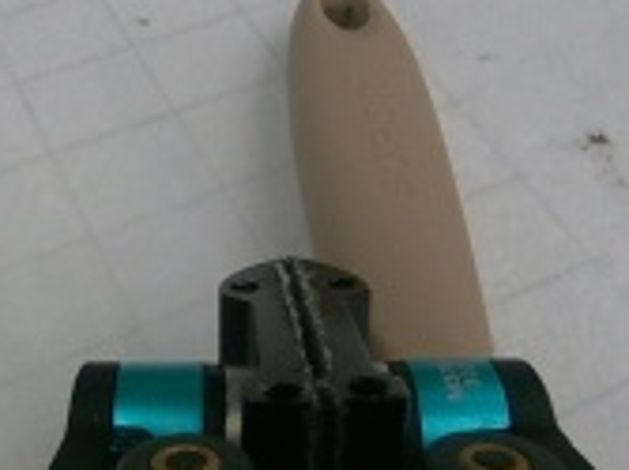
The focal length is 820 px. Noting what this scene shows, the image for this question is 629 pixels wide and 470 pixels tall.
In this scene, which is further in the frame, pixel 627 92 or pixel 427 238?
pixel 627 92

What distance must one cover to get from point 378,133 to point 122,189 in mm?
49

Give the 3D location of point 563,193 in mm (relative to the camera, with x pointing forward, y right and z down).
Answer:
(149, 42, -7)

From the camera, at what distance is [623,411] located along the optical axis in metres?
0.12

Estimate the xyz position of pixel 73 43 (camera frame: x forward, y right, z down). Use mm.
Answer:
(159, -48, -38)

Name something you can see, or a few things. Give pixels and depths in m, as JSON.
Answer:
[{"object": "handle", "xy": [386, 137], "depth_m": 0.112}]

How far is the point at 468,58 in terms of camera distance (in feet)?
0.55

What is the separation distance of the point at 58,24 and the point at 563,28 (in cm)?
10.1

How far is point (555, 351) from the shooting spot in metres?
0.13

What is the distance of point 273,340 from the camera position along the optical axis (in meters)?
0.08

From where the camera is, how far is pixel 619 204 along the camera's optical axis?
0.15 m

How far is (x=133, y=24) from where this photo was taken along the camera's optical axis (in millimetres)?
164

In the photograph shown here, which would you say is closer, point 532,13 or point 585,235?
point 585,235

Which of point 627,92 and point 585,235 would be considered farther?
point 627,92

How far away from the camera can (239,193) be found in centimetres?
14.1

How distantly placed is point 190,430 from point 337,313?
21mm

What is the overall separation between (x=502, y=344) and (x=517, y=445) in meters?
0.06

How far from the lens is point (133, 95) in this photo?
0.15 meters
